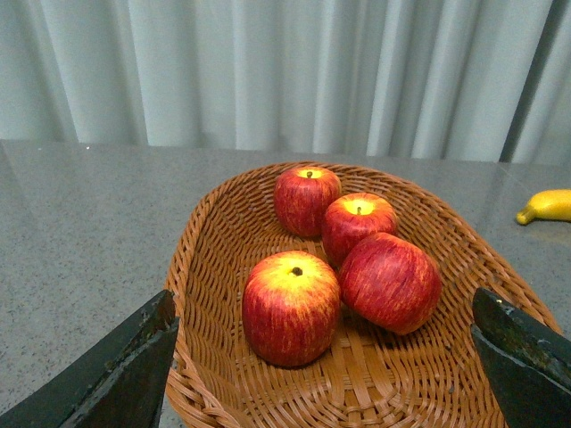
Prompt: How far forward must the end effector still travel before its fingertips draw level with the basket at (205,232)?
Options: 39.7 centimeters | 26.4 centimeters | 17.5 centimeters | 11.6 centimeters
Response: 17.5 centimeters

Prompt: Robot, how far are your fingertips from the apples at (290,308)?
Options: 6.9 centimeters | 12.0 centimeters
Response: 12.0 centimeters

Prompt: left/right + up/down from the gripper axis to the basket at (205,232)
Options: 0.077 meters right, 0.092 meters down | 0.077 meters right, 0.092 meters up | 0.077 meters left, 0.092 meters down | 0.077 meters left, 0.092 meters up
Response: 0.077 meters left, 0.092 meters down

